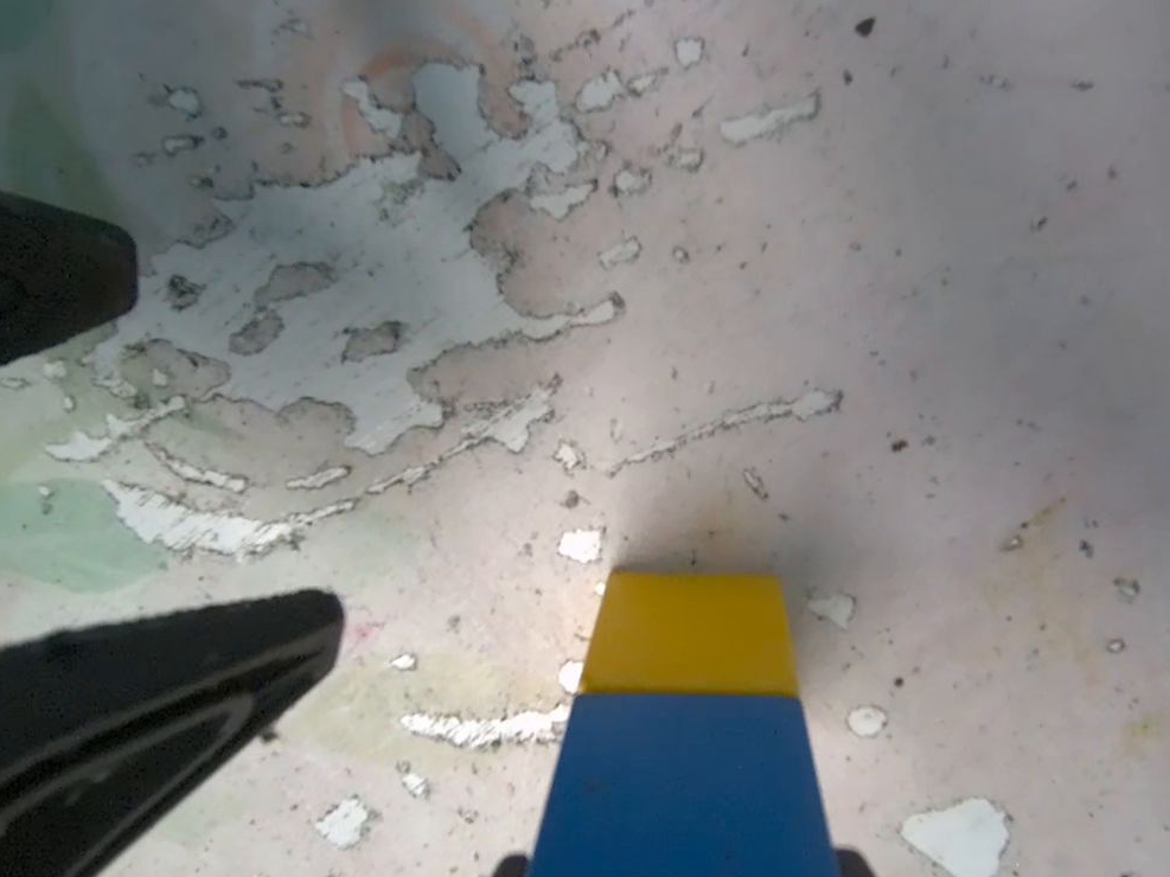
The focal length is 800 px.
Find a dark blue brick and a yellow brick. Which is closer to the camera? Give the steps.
Dark blue brick: at (682, 829), depth: about 8.6 cm
Yellow brick: at (691, 632), depth: about 12.8 cm
Depths: 8.6 < 12.8
Answer: dark blue brick
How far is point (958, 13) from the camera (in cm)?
12.8
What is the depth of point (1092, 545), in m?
0.146
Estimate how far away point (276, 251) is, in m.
0.140
